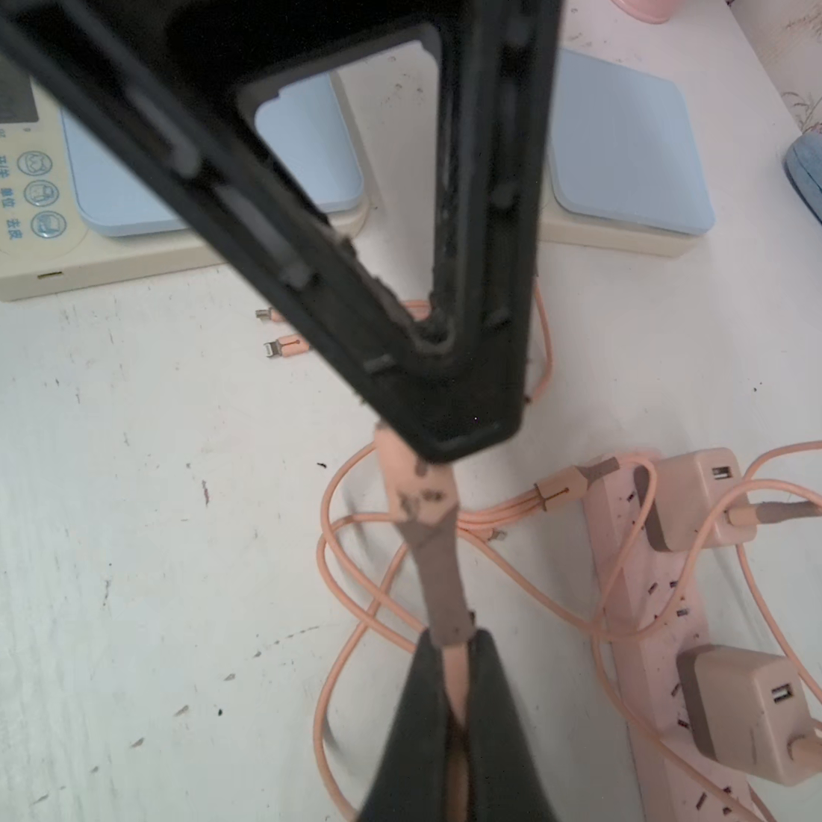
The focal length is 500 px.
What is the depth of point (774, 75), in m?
0.528
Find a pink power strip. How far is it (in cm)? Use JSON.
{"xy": [648, 697], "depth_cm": 23.7}
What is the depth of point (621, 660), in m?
0.252
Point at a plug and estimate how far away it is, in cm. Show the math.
Position in the image: (742, 687)
Edge pixels: (690, 727), (806, 702)
Size in the image = √((806 − 690)² + (727 − 702)²) = 119 px
Actual size ≈ 5.0 cm
Distance from the camera = focal length × actual size ÷ size in the image = 500 × 5.0 ÷ 119 = 21.0 cm
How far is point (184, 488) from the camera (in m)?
0.219
